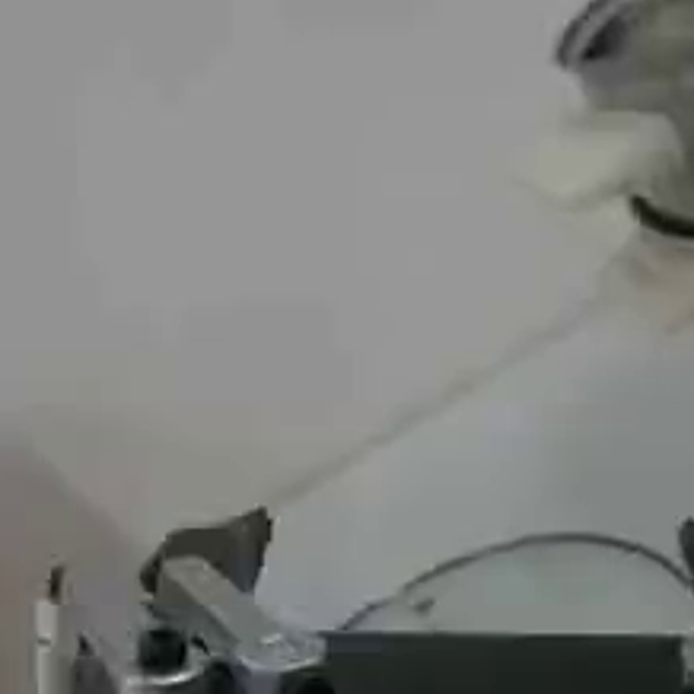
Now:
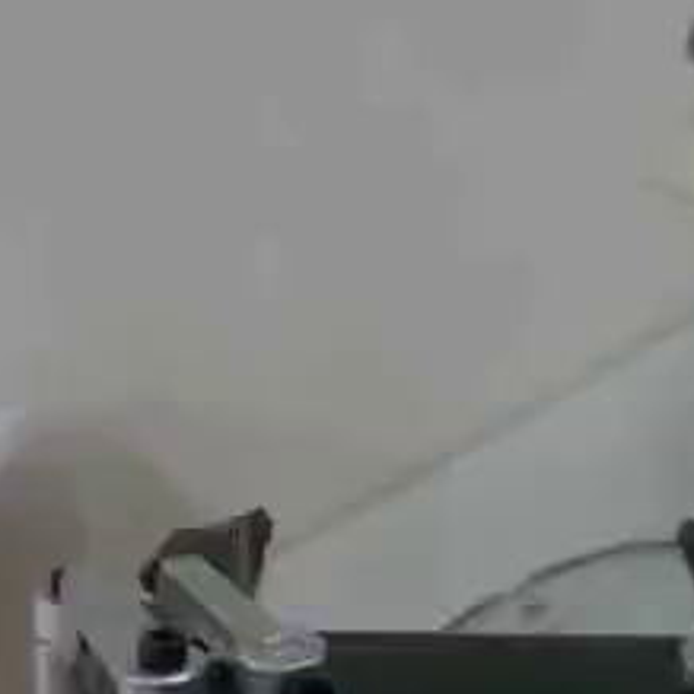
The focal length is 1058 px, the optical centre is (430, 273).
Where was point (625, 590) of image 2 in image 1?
[513, 585]
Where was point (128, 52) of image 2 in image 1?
[19, 56]
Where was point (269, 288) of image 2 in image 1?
[167, 292]
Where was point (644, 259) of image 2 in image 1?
[541, 259]
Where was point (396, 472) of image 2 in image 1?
[300, 475]
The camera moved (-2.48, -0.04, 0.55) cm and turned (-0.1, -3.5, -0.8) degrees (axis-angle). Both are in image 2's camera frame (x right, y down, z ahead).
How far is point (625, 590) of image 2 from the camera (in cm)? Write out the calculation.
In image 1: (513, 585)
Lens distortion: small
Corrected for the turn = (513, 585) rotated by (0.1, 3.5, 0.8) degrees = (574, 587)
Disparity in x = 574 - 625 = -51 px
Pixels from centre = 574 - 430 = 144 px
Depth = (focal length × move right - pixels from centre × move ahead) / disparity = (1058 × (-2.48) - 144 × 0.55) / (-51) = (-2623.84 - 79.2) / (-51) = -2703.04 / (-51) = 53.0 cm
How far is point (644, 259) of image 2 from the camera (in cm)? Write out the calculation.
In image 1: (541, 259)
Lens distortion: small
Corrected for the turn = (541, 259) rotated by (0.1, 3.5, 0.8) degrees = (607, 259)
Disparity in x = 607 - 644 = -37 px
Pixels from centre = 607 - 430 = 177 px
Depth = (focal length × move right - pixels from centre × move ahead) / disparity = (1058 × (-2.48) - 177 × 0.55) / (-37) = (-2623.84 - 97.35) / (-37) = -2721.19 / (-37) = 73.5 cm
